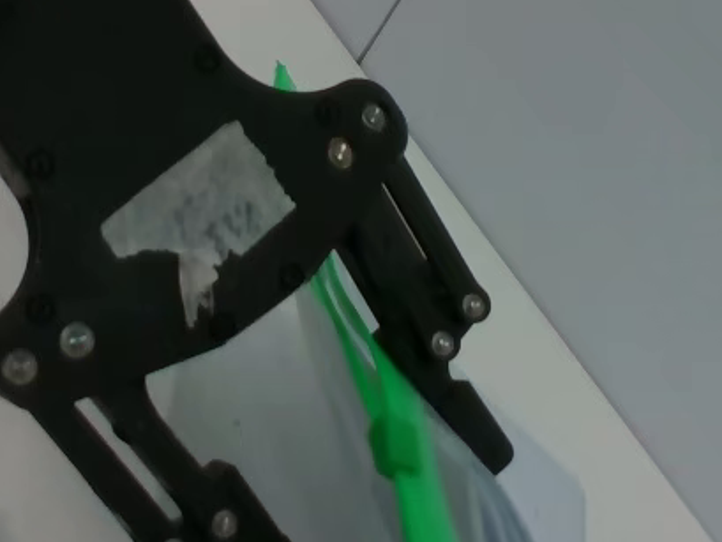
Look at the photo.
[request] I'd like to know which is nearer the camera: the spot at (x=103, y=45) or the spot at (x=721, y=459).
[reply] The spot at (x=103, y=45).
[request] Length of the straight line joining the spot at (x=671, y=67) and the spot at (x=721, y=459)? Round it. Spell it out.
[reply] Seventeen centimetres.
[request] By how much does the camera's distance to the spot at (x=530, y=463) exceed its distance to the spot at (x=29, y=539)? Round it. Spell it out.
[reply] Sixteen centimetres.
